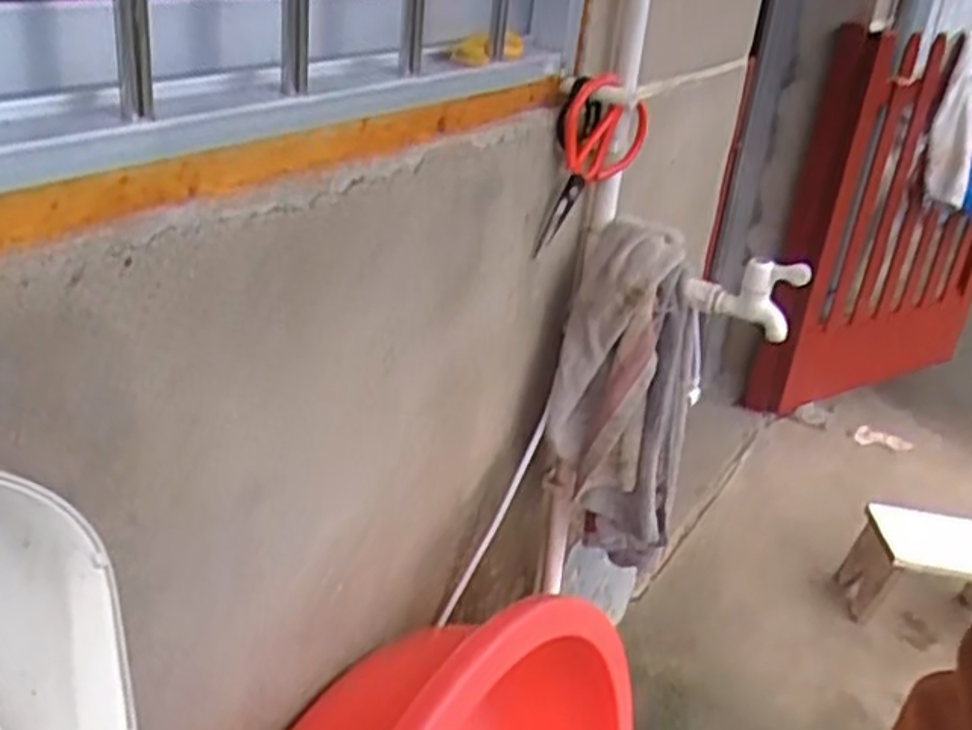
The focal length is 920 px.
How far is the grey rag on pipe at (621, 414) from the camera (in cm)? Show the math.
Edge pixels: (652, 223), (594, 545)
Actual span ~ 36.4 cm
Span in the image = sqrt((652 - 594)**2 + (545 - 223)**2) = 327 px
Distance from the camera = focal length * actual span / span in the image = 920 * 36.4 / 327 = 102.4 cm
